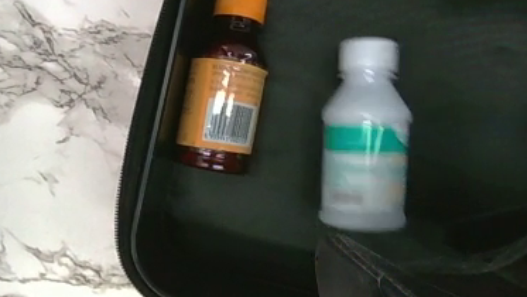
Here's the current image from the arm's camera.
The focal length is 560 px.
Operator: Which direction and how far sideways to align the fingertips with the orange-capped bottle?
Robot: right by 0.032 metres
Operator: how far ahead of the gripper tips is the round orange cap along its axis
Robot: approx. 0.185 metres
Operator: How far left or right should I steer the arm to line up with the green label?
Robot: right by 0.105 metres
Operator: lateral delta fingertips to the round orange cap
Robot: right by 0.039 metres
